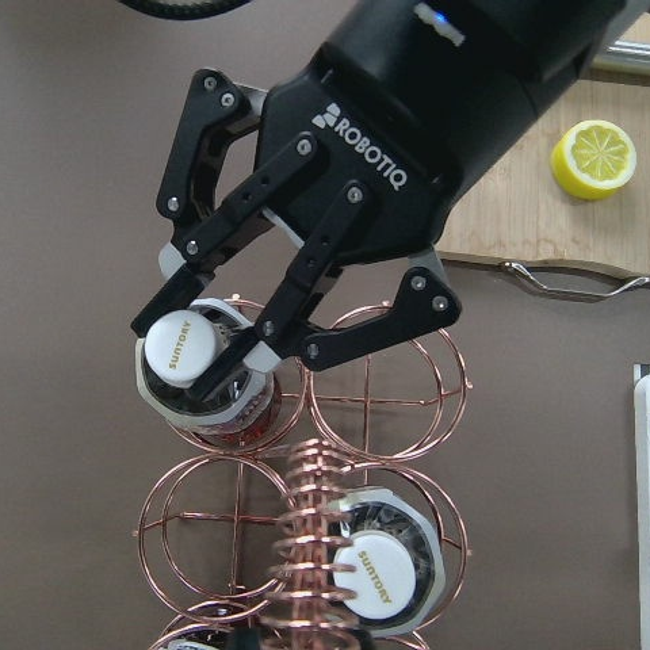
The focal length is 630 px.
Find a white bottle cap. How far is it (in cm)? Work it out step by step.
Pixel: (182, 344)
Edges: (155, 371), (207, 319)
Apparent span = sqrt((207 - 155)^2 + (371 - 319)^2) = 74 px
True span: about 3.0 cm
Distance = focal length * true span / apparent span = 630 * 3.0 / 74 = 25.5 cm
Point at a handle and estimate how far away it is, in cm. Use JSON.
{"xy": [513, 267], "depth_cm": 49.0}
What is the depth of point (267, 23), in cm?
54.0
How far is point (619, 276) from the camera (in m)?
0.499
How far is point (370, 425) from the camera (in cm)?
46.7
